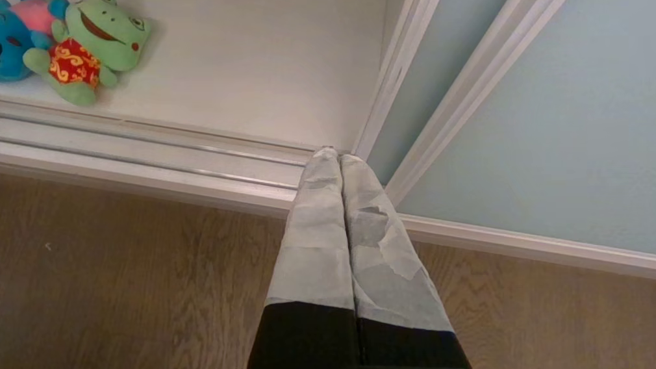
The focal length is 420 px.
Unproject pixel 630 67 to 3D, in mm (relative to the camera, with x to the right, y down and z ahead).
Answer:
(222, -86, 318)

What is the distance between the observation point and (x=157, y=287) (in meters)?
0.688

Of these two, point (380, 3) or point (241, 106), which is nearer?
point (241, 106)

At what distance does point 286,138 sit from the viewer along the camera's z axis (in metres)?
0.725

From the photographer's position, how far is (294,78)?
2.503ft

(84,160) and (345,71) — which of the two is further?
(345,71)

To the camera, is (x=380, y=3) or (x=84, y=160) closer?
(x=84, y=160)

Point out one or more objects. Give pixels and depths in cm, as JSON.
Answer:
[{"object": "floor track", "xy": [95, 147], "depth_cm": 68.2}, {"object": "wooden floor", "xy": [75, 290], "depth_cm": 66.6}, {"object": "pale grey-green sliding door", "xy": [595, 115], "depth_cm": 37.7}]

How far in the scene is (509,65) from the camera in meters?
0.315

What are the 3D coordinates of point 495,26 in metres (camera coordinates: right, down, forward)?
(0.120, -0.114, 0.308)

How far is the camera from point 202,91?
0.731 metres

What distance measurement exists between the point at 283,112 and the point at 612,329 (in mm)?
712

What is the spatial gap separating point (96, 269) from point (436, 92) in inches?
24.26

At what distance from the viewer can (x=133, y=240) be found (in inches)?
27.92

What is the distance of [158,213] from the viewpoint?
732 mm

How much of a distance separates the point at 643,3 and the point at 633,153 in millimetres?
211

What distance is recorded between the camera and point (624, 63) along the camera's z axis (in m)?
0.316

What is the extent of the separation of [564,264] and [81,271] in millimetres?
876
